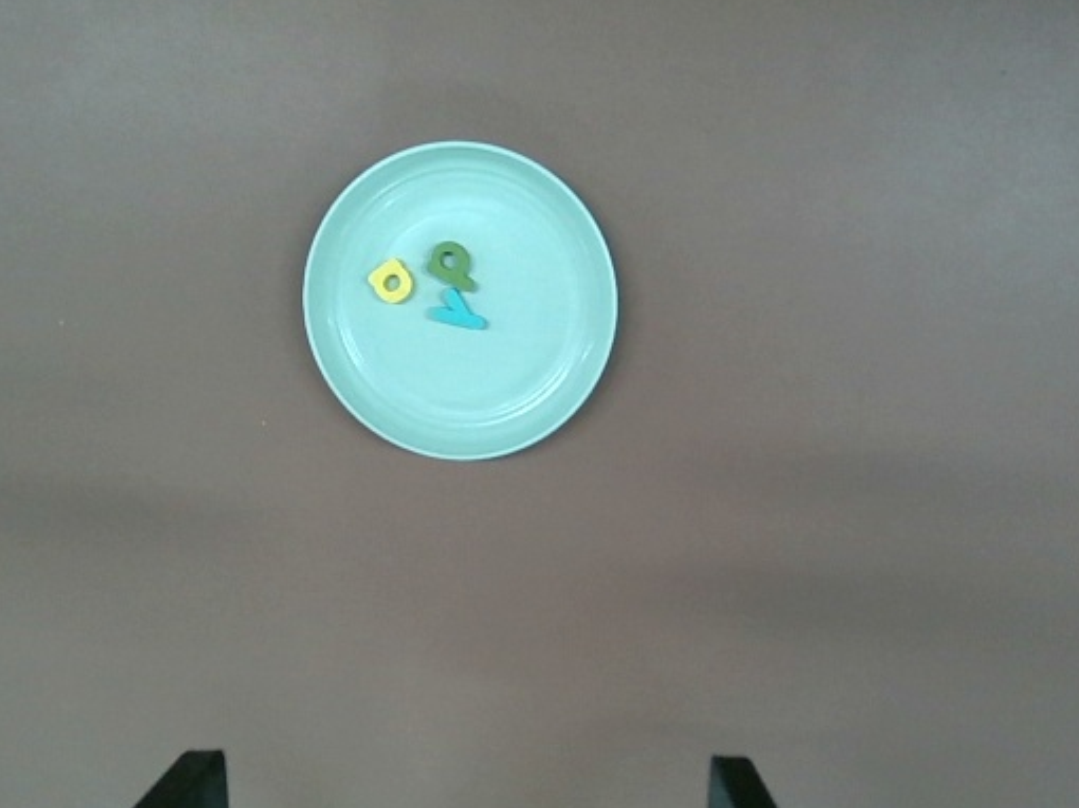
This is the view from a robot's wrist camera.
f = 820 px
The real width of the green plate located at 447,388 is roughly 19.7 cm.
